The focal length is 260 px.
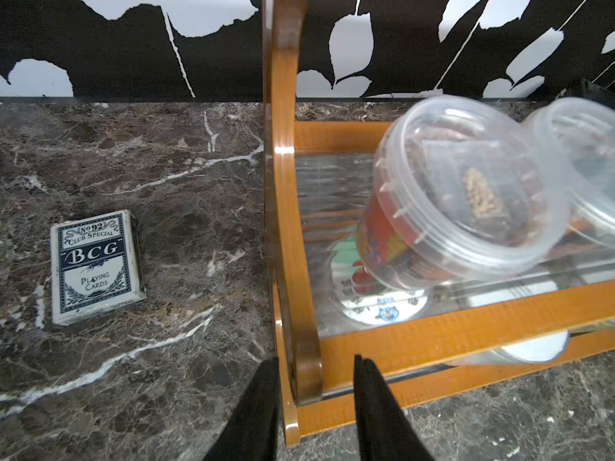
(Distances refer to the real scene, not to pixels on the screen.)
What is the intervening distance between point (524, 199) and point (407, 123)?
50 millimetres

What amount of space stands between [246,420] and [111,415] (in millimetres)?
235

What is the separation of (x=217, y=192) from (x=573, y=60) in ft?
2.285

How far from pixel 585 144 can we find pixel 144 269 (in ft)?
1.123

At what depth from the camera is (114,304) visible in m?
0.243

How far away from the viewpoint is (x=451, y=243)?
0.079m

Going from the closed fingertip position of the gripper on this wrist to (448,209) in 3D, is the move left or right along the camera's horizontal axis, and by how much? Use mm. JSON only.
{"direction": "right", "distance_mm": 45}

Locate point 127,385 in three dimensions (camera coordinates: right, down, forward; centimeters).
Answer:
(-15.4, 12.5, 23.3)

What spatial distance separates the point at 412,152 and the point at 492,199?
3.3cm

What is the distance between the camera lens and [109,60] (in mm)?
341

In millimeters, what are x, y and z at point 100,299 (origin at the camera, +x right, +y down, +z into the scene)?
(-183, 57, 240)

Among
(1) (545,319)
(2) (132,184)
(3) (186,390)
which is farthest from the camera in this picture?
(2) (132,184)

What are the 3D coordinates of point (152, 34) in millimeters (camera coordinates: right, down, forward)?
(-192, -229, 324)

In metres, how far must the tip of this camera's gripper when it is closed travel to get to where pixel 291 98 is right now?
0.103

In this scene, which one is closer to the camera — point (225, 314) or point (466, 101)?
point (466, 101)

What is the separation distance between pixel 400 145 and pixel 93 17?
402 millimetres

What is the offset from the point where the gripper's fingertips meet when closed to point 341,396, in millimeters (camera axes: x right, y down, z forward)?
(26, 89, 134)

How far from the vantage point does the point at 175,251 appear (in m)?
0.285

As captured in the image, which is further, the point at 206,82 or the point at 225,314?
the point at 206,82

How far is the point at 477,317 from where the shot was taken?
0.429 ft

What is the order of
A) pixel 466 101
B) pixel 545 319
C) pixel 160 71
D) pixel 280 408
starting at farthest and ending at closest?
pixel 160 71
pixel 280 408
pixel 545 319
pixel 466 101

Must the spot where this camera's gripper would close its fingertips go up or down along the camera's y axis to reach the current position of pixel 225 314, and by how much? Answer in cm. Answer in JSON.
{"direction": "down", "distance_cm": 3.0}

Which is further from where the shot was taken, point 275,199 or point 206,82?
point 206,82

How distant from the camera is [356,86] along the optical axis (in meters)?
0.438

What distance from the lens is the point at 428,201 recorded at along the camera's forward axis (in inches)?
3.16

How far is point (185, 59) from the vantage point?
0.354 metres

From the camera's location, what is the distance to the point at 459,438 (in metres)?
0.247
